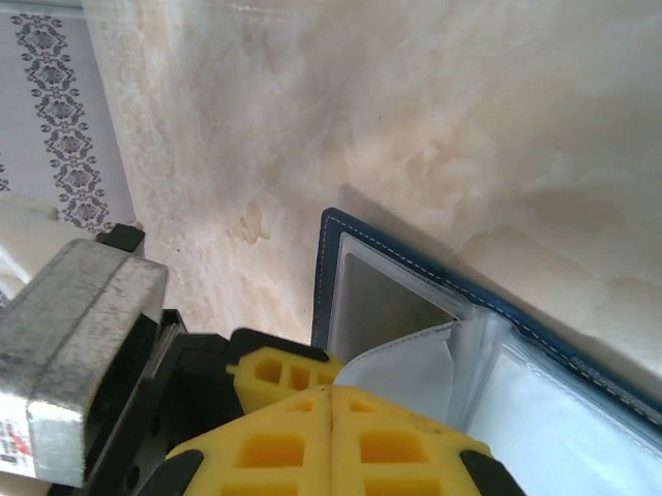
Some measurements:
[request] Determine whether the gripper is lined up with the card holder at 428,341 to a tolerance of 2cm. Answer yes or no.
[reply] no
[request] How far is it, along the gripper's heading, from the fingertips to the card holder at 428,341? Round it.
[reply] approx. 0.04m
